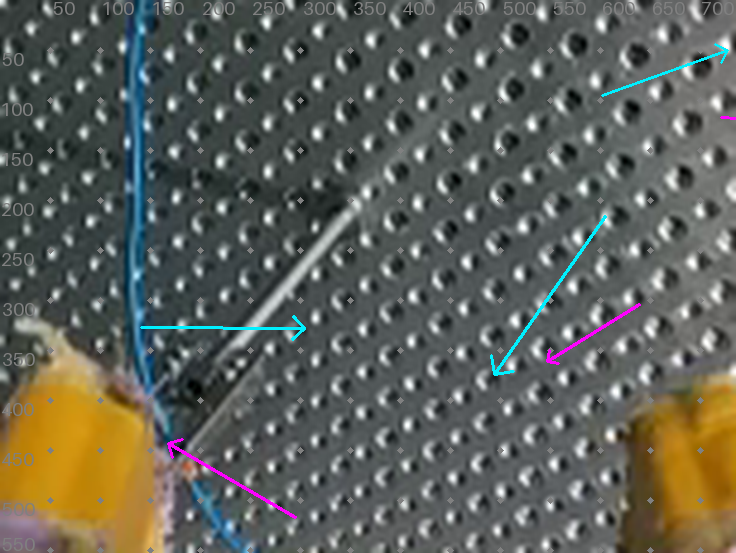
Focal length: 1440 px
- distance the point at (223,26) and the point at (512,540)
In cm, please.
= 23
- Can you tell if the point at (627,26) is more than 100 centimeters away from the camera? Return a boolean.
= False
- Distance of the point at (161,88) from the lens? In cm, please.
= 54
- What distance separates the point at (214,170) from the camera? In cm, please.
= 55
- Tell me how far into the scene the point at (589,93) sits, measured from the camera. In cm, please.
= 48
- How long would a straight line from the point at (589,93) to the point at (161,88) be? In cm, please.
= 16
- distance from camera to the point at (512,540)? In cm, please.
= 58
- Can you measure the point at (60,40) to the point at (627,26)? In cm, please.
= 22
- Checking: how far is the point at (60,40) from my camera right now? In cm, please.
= 55
